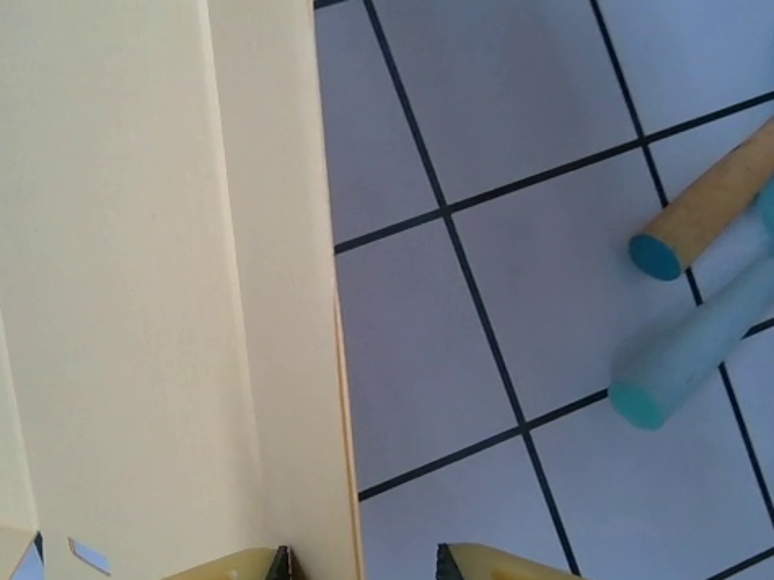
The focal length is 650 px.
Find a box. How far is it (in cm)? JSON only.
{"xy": [83, 336], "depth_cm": 14.6}
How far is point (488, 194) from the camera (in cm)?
27.9
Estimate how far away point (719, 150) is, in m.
0.296
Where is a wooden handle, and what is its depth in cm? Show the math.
Location: (717, 197)
Edge pixels: (708, 172), (743, 207)
Apparent size = √((743 - 708)² + (207 - 172)²) = 49 px
Actual size ≈ 2.1 cm
Depth = focal length · actual size / apparent size = 650 · 2.1 / 49 = 27.9 cm
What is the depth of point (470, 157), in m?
0.278
